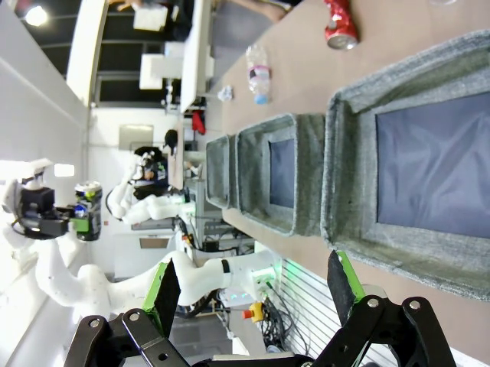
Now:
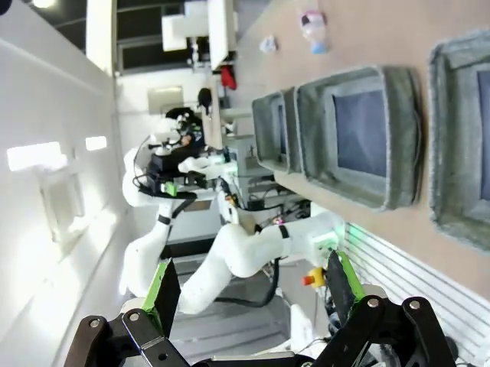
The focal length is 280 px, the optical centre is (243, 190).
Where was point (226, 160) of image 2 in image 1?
[186, 201]
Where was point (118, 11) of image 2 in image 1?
[102, 42]
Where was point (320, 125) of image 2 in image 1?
[257, 167]
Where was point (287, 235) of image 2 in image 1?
[228, 270]
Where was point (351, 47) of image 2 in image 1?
[287, 98]
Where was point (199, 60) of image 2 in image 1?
[172, 102]
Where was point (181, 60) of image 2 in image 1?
[156, 100]
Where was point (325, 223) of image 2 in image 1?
[265, 259]
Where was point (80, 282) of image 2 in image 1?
[34, 304]
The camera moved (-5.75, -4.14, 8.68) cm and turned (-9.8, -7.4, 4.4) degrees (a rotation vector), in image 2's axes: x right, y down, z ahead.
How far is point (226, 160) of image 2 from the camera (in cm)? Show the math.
Match in image 1: (186, 201)
Lens distortion: small
With the camera's turn undone = (186, 201) rotated by (9.8, 7.4, -4.4) degrees = (222, 156)
Disparity in x = 222 - 226 = -4 px, too small to triangulate
Estimated depth ≈ 253.5 cm
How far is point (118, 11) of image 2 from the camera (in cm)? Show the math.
Match in image 1: (102, 42)
Lens distortion: too large to triangulate
Estimated depth ≈ 472.8 cm
